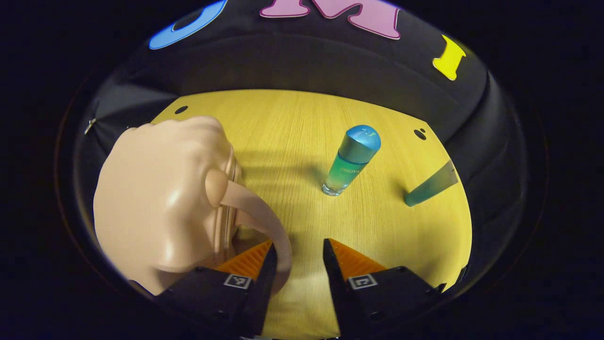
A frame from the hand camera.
Q1. What's the range from the camera to the surface at (421, 216)? Answer in mm. Roughly is fine.
A1. ~232 mm

Q2. What's the range from the camera to the surface at (272, 134)? Answer in mm. Roughly is fine.
A2. ~317 mm

Q3. What's the range from the camera to the table at (302, 128)? Answer in mm. Roughly is fine.
A3. ~335 mm

Q4. What's the range from the camera to the surface at (391, 259)? Answer in mm. Roughly is fine.
A4. ~185 mm

Q5. What's the range from the camera to the surface at (398, 208)? Answer in mm. Roughly is fine.
A5. ~241 mm

Q6. What's the range from the camera to the surface at (327, 221)? Answer in mm. Roughly is fine.
A6. ~224 mm

Q7. Quick one: the surface at (254, 108) nearer the lens than the surface at (272, 207)? Return a boolean.
A7. false

